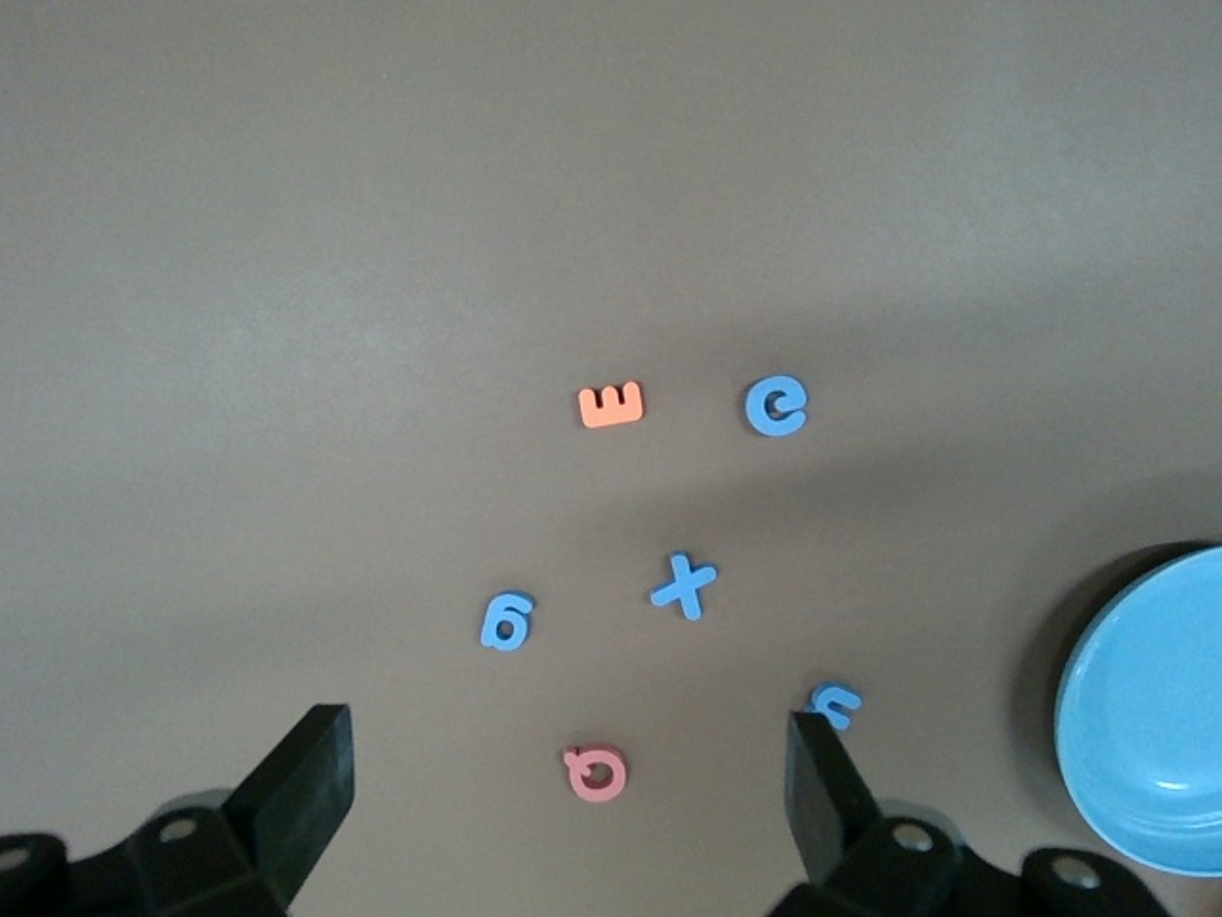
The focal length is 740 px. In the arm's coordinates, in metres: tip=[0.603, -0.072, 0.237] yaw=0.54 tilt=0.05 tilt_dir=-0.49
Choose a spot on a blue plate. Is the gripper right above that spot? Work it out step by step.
Blue plate: pixel (1138, 702)
Spot straight below the gripper: (587, 523)
Gap right in the image ≈ 0.319 m
Gap up in the image ≈ -0.113 m
Image right, in the arm's axes = (cos(yaw), sin(yaw)) = (cos(0.54), sin(0.54)) = (0.858, 0.514)
Image up, in the arm's axes = (-sin(yaw), cos(yaw)) = (-0.514, 0.858)
Move = gap right × image right + gap up × image up = 0.319 × (0.858, 0.514) + (-0.113) × (-0.514, 0.858) = (0.332, 0.067) m
Target = tip + move = (0.603, -0.072) + (0.332, 0.067) = (0.935, -0.005) m
Length of the move = √(0.332² + 0.067²) = 0.339 m
Lined up (within 0.02 m)? 0.339 ≥ 0.02, so no
